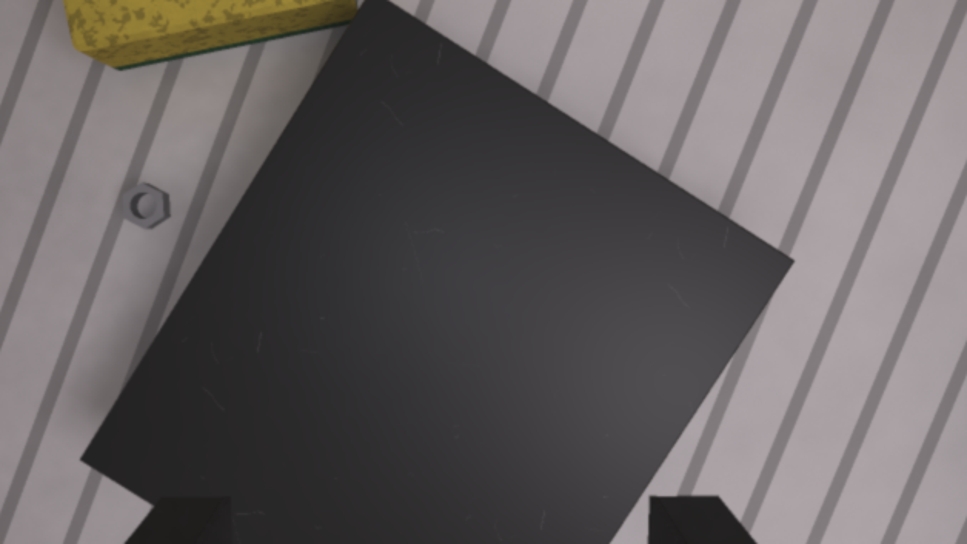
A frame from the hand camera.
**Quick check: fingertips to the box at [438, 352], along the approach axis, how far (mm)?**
162 millimetres.

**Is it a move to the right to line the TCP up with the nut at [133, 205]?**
No.

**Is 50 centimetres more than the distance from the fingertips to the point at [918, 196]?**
Yes.

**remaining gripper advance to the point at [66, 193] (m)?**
0.214 metres.

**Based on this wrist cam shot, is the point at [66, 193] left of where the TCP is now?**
Yes.

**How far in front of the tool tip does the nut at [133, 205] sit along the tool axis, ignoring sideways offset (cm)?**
20.8 centimetres.

